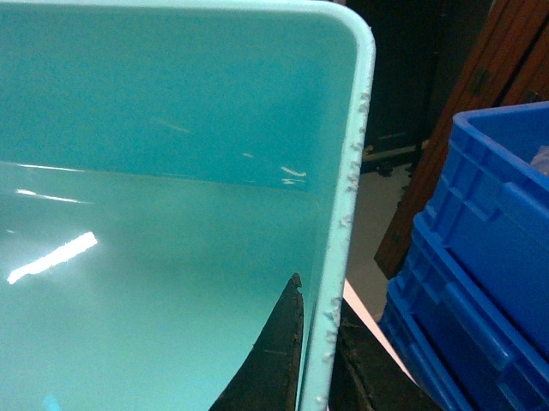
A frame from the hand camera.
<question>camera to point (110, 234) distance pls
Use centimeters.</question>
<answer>About 17.2 cm</answer>
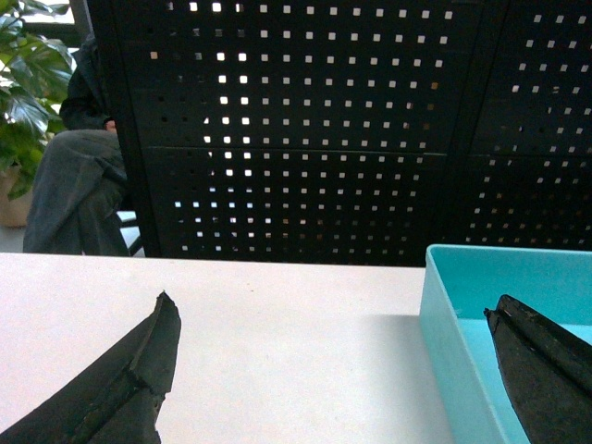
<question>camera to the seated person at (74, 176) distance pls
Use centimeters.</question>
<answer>About 107.4 cm</answer>
